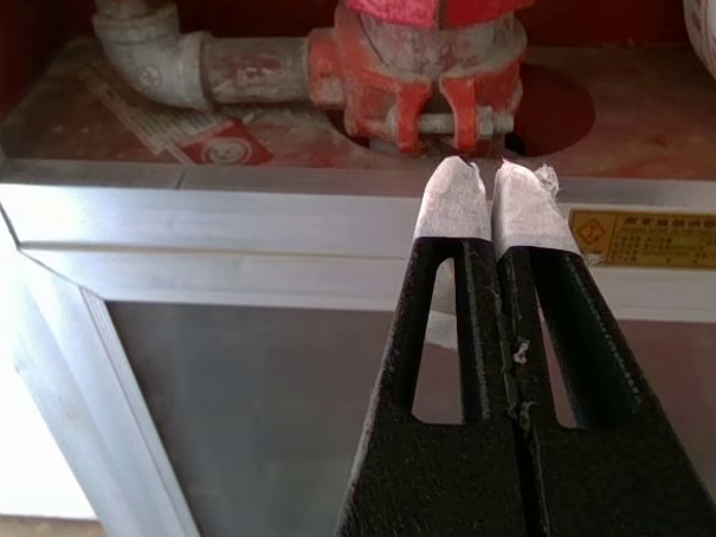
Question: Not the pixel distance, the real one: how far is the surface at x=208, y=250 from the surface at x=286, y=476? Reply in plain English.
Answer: I'd say 0.208 m.

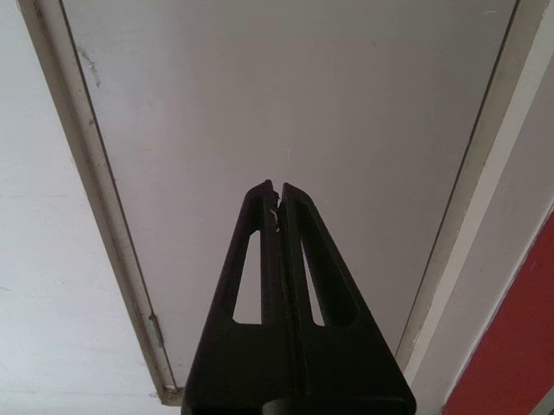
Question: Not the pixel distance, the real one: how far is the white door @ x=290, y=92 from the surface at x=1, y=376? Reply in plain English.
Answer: I'd say 0.948 m.

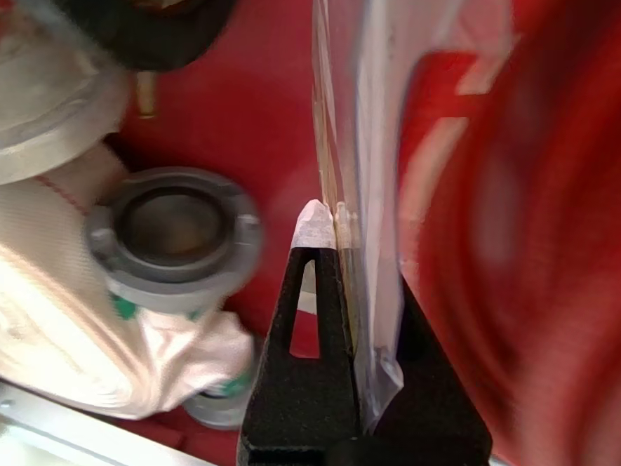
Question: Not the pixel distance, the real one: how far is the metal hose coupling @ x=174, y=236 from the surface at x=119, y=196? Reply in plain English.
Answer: I'd say 0.042 m.

